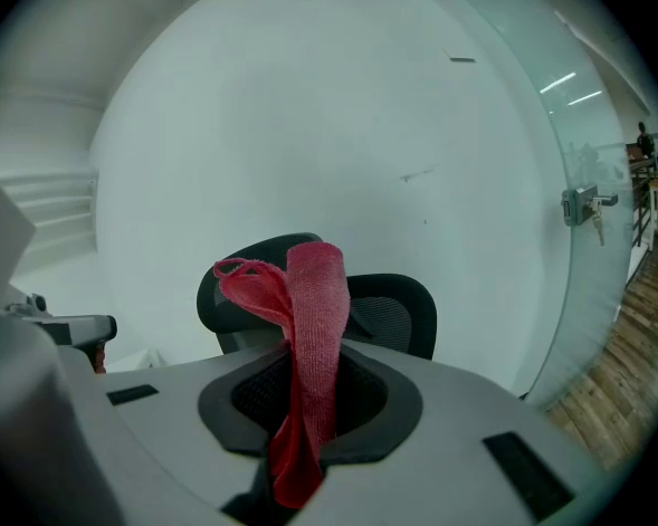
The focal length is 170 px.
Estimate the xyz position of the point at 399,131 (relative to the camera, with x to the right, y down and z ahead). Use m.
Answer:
(0.151, -0.270, 0.282)

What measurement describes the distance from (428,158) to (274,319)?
15.60 inches

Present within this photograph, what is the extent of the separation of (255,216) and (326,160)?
0.21m

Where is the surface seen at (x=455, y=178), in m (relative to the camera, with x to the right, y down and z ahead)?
(0.270, -0.175, 0.289)

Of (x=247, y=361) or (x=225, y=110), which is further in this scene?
(x=225, y=110)

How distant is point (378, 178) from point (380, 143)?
7.5 cm

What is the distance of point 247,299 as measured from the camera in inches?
4.51

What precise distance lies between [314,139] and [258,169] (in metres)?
0.15

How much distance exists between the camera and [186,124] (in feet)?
1.08

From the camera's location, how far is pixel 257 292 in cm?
11.4

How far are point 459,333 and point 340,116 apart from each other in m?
0.60

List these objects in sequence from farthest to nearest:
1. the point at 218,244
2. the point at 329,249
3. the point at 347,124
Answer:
the point at 218,244
the point at 347,124
the point at 329,249

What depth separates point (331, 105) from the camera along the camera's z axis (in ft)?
0.93

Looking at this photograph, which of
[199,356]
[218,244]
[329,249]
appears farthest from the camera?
[199,356]

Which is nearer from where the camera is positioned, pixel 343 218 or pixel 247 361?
pixel 247 361

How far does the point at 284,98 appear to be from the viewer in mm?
289

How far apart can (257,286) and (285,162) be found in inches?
13.04

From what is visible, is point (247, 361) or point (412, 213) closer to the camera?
point (247, 361)

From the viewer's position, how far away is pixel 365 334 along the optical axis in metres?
0.21

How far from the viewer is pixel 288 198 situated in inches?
14.04

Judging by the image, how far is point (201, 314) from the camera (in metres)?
0.30

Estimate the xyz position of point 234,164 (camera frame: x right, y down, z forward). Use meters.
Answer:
(-0.240, -0.250, 0.352)

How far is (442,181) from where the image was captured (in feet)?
0.97
